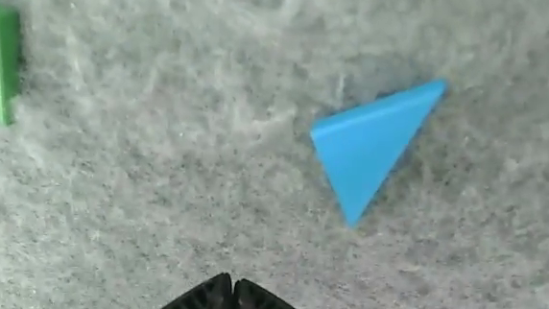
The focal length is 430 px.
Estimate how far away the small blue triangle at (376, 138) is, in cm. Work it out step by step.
Actual span ~ 2.1 cm
Edges: (339, 113), (400, 155)
Span in the image = sqrt((400 - 339)**2 + (155 - 113)**2) = 74 px
Depth = focal length * actual span / span in the image = 430 * 2.1 / 74 = 12.2 cm
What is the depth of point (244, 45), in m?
0.12
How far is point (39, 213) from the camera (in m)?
0.18
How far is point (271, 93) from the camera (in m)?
0.13
